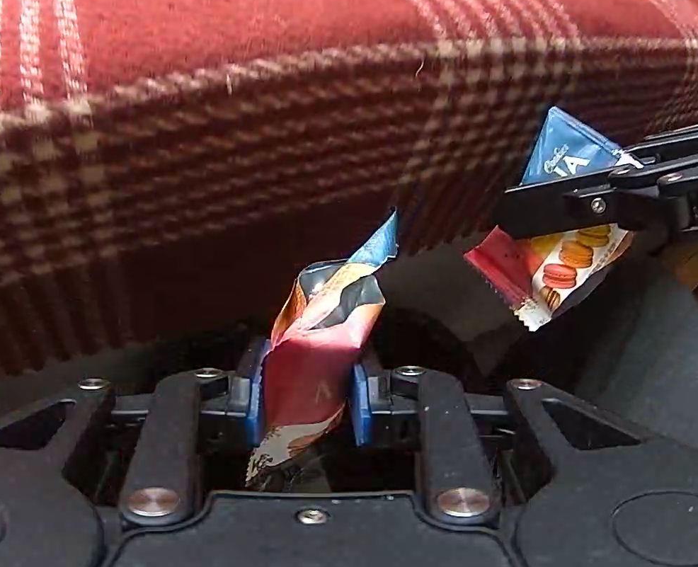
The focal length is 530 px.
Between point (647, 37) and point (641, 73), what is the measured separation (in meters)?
0.022

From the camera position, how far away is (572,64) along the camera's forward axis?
0.214 m

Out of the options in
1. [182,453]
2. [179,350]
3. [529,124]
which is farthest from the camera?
[179,350]

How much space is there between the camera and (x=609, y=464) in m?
0.069

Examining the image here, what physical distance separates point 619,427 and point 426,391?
0.125 ft

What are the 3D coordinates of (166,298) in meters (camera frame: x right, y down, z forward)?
(-0.079, 0.007, 0.220)

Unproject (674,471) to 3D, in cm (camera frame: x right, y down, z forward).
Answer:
(4.8, 2.9, 6.4)

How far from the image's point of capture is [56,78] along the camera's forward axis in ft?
0.414

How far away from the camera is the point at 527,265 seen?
0.644ft

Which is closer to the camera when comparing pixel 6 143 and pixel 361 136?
pixel 6 143

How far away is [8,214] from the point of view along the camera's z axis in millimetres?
137

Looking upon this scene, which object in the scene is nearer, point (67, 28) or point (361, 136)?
point (67, 28)

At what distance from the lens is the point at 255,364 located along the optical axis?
122 millimetres

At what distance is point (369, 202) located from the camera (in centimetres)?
23.1

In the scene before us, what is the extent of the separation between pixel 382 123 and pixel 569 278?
9.1 cm

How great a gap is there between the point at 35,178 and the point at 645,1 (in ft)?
1.136

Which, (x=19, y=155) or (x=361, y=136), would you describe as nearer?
(x=19, y=155)

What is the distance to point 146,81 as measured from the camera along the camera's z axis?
136mm

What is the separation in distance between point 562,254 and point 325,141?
98 mm

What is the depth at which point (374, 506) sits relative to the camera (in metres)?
0.065

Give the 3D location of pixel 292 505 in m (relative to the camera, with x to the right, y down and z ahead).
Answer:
(-0.007, 0.029, 0.064)

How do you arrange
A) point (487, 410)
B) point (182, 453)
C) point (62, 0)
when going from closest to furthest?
1. point (182, 453)
2. point (487, 410)
3. point (62, 0)

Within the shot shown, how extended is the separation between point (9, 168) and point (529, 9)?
0.215 metres
